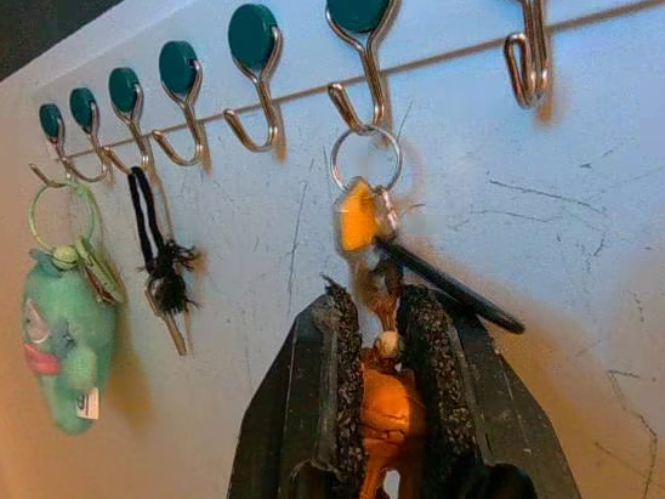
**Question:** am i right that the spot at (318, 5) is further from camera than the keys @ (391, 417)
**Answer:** yep

